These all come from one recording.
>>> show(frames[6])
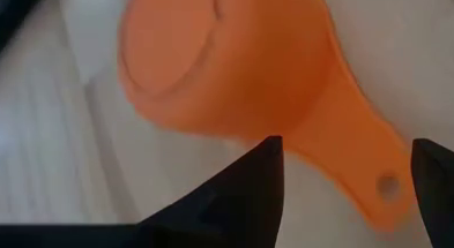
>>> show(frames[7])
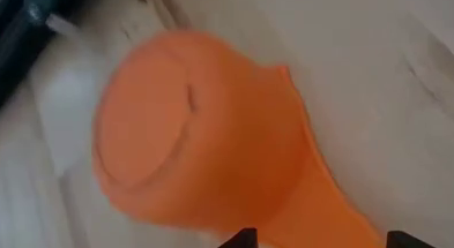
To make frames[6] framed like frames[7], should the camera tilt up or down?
Up.

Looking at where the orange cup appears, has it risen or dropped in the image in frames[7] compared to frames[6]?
Dropped.

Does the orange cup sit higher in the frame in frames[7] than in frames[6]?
No.

